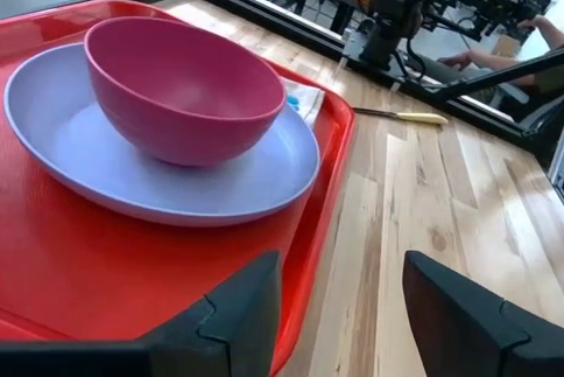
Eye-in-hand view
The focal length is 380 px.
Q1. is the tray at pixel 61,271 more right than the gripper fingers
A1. Nope.

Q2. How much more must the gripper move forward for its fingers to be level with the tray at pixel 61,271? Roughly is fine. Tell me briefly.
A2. 10 cm ahead.

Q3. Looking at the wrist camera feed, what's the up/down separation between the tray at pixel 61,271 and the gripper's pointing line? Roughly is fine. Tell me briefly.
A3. Estimate: 6 cm down.

